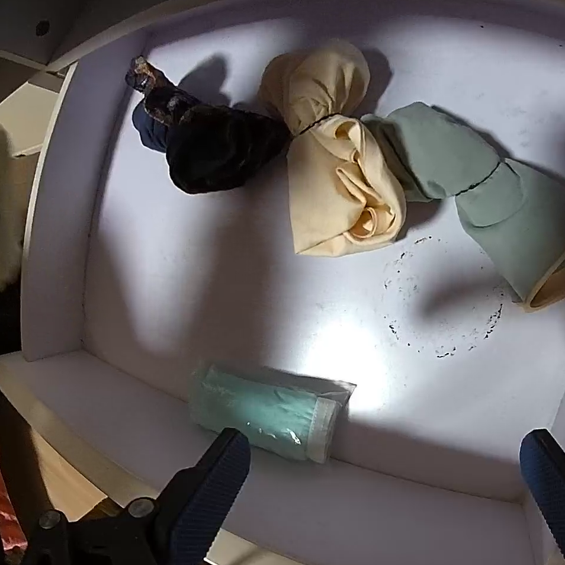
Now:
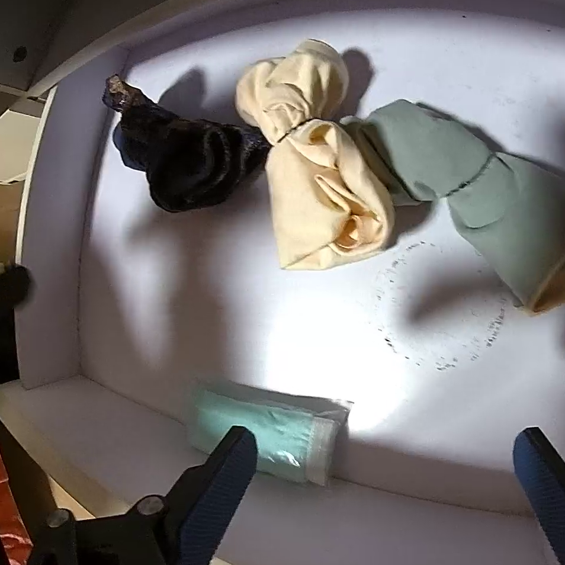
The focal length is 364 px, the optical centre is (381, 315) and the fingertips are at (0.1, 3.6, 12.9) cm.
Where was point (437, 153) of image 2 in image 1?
[451, 155]
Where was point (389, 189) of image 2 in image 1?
[403, 186]
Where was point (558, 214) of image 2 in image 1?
[558, 219]
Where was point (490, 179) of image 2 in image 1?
[497, 182]
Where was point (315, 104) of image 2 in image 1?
[338, 101]
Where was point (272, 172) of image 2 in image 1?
[292, 161]
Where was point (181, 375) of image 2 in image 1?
[187, 354]
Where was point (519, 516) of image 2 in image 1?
[510, 502]
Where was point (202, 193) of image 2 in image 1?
[223, 177]
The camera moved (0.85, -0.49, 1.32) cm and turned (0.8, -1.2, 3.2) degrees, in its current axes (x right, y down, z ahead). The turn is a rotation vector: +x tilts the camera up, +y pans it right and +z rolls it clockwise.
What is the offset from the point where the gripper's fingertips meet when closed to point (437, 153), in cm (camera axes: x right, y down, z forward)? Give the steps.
Match in image 1: (451, 155)
Lens distortion: large, but it mostly cancels out here
Without the rotation = (451, 155) rotated by (-0.8, 1.2, -3.2) degrees = (450, 157)
Parallax in x = 450 - 437 = 13 px
Pixels from centre = 450 - 381 = 69 px
Depth = (focal length * move right - pixels from centre * move ahead) / parallax = (364 * 0.85 - 69 * 1.32) / 13 = (309.4 - 91.08) / 13 = 218.32 / 13 = 16.8 cm
Right of the camera: about 2.8 cm
Down from the camera: about -8.1 cm
Offset = (right, down, depth) - fingertips = (2.8, -8.1, 16.8) - (0.1, 3.6, 12.9) = (2.7, -11.7, 3.9) cm
Would closing now pinch that exact spot? no
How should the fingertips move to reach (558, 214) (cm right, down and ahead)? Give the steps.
Match in image 1: (558, 219)
Lens distortion: too large to triangulate
Depth: about 16.0 cm
Right of the camera: about 8.8 cm
Down from the camera: about -5.0 cm
Offset = (right, down, depth) - fingertips = (8.8, -5.0, 16.0) - (0.1, 3.6, 12.9) = (8.7, -8.6, 3.1) cm
Would closing now pinch that exact spot? no
